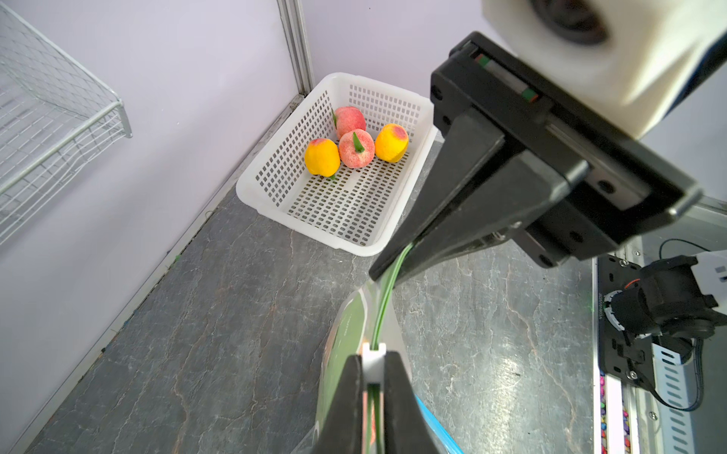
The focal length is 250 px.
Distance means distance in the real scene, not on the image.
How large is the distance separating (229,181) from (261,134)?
143mm

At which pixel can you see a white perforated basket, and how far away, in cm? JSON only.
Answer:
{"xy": [276, 157], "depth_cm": 46.6}

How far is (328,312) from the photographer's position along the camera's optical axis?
1.396 feet

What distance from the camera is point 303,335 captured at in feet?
1.34

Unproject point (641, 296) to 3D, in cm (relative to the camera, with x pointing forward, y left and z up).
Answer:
(36.1, -39.1, -9.6)

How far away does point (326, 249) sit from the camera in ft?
1.56

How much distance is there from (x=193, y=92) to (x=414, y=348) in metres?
0.55

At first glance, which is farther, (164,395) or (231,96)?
(231,96)

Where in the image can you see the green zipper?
(384,310)

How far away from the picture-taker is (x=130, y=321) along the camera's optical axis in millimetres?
417

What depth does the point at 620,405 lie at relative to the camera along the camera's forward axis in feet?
1.22

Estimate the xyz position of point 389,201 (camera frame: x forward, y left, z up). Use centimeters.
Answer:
(51.9, -4.8, 4.3)

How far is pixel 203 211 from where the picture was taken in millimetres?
523

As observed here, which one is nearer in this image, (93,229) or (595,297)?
(93,229)

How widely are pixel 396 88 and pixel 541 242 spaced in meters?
0.49

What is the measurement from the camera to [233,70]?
0.50 metres

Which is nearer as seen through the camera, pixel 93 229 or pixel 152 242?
pixel 93 229

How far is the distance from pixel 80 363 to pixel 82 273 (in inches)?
5.26

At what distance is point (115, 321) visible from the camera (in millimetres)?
424
